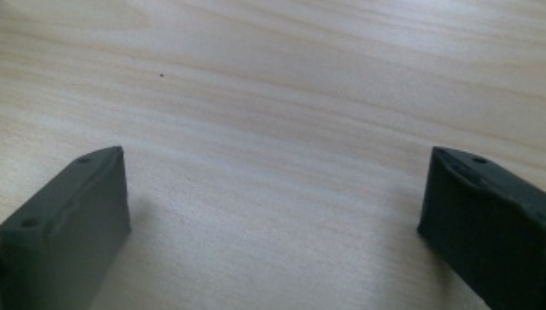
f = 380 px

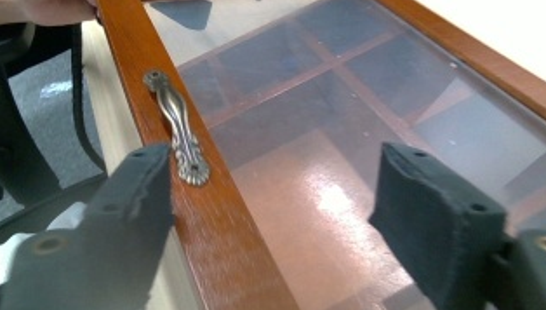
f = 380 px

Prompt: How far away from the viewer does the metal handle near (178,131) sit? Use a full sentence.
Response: Seen from the camera, the metal handle near (178,131) lies at a depth of 0.149 metres.

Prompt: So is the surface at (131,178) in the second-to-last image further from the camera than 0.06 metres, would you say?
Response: Yep

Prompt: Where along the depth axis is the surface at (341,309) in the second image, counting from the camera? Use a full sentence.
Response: From the lens, the surface at (341,309) in the second image is about 0.118 metres away.

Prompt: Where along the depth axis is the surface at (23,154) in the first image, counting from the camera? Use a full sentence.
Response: The depth of the surface at (23,154) in the first image is 0.108 metres.

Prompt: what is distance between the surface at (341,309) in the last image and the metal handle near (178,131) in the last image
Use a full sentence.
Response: The 3D distance between the surface at (341,309) in the last image and the metal handle near (178,131) in the last image comes to 0.087 metres.

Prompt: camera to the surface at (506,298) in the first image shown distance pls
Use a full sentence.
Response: The depth of the surface at (506,298) in the first image shown is 0.069 metres.

